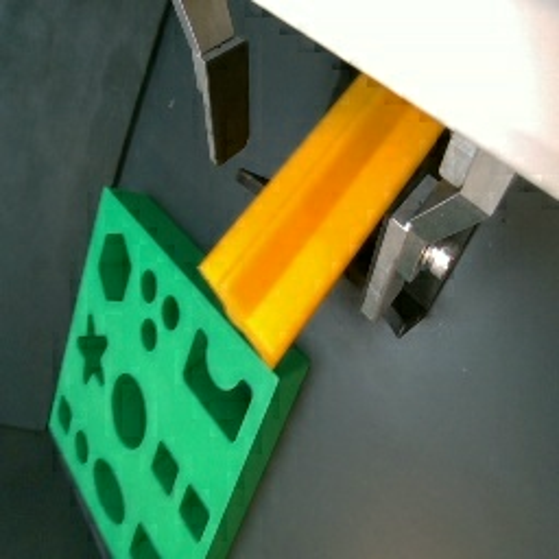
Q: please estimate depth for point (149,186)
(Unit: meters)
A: 0.370 m
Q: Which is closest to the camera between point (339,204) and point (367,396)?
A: Point (339,204)
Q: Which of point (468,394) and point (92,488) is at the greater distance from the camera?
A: Point (92,488)
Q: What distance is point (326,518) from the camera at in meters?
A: 0.265 m
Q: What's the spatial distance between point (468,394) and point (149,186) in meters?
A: 0.328 m
